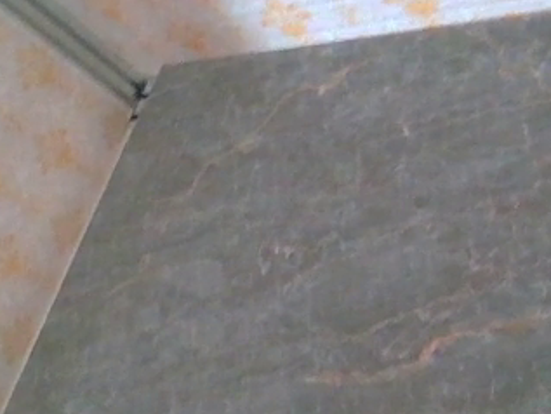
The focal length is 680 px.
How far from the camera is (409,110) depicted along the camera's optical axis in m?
0.560

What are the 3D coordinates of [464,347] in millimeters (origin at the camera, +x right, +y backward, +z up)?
(123, -427, -91)

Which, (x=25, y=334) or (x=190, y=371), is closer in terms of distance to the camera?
(x=190, y=371)

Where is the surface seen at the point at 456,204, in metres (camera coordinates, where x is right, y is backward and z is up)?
(0.131, -0.487, 0.002)

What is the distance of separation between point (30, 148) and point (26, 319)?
195mm

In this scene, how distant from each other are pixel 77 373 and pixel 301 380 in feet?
0.877

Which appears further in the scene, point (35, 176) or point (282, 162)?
point (35, 176)

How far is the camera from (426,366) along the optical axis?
0.437 m

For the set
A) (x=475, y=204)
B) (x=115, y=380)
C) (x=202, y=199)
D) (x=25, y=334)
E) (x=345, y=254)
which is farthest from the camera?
(x=25, y=334)

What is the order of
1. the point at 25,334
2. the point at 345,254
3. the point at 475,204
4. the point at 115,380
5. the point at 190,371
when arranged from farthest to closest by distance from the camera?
the point at 25,334
the point at 115,380
the point at 190,371
the point at 345,254
the point at 475,204

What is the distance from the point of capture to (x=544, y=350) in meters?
0.394

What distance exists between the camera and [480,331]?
42.6 centimetres

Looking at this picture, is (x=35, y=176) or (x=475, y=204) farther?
(x=35, y=176)

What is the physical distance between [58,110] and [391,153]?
452 mm

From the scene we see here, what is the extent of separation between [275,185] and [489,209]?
0.211m

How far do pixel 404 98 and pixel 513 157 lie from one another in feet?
0.410

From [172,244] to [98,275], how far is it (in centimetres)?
10.3

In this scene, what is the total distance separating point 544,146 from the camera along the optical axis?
1.525 ft

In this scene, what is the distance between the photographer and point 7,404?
70.3 centimetres

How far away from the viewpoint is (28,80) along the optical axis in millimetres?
807

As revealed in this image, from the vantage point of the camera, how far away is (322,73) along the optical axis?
651mm

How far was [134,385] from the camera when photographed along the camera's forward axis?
1.968 ft

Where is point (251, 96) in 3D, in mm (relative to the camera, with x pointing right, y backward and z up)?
(-23, -701, 109)
